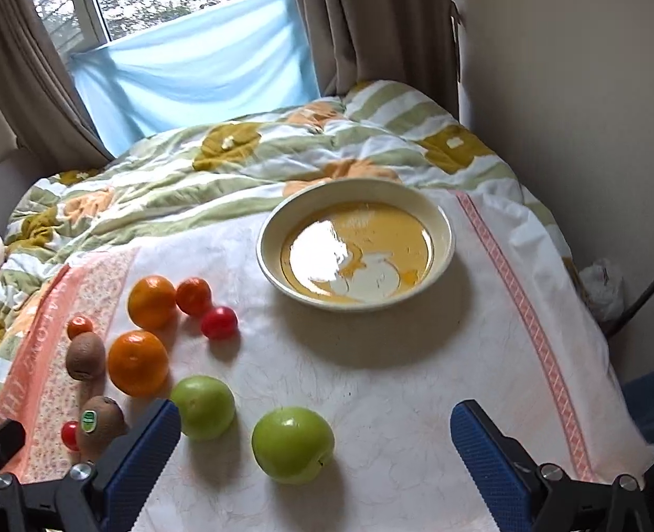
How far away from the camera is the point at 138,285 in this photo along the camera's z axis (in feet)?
0.961

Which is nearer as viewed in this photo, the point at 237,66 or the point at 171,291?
the point at 171,291

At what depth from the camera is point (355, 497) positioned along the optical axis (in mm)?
177

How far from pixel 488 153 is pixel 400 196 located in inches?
20.78

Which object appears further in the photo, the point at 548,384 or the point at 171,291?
the point at 171,291

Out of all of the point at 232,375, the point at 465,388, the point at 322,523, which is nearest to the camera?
the point at 322,523

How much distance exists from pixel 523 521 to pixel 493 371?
0.657 feet

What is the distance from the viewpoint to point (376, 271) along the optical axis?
1.022 feet

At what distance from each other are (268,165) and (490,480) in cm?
86.9

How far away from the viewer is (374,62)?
1041 mm

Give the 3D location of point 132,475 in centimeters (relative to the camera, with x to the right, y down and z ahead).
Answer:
(-5.3, 5.5, 6.2)

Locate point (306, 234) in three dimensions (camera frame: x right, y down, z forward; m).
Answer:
(-0.023, -0.036, 0.363)

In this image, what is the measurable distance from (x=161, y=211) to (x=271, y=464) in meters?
0.834

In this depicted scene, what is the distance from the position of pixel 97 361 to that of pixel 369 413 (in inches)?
10.83

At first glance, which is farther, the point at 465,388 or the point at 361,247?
the point at 361,247

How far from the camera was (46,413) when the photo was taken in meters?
0.241

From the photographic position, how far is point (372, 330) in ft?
0.894

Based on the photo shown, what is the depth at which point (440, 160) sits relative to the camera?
78.0cm

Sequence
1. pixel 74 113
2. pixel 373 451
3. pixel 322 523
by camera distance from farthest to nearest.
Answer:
pixel 74 113
pixel 373 451
pixel 322 523

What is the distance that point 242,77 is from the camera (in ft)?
4.232

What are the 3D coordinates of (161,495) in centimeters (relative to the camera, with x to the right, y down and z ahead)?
(-13.4, 17.9, 18.3)

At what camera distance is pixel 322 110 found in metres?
1.104

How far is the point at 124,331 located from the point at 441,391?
1.104 feet
